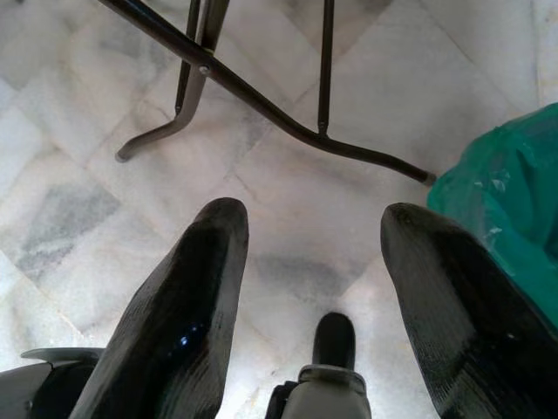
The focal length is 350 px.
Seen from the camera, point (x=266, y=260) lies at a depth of 67.1 centimeters.
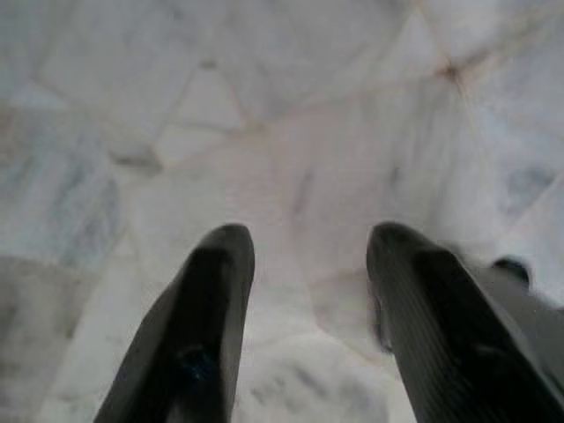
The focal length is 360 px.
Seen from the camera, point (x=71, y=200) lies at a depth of 79.1 centimeters.
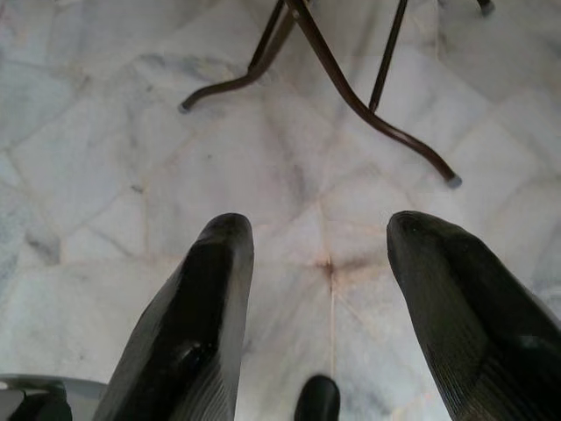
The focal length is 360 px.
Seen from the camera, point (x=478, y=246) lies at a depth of 6.9 centimeters.
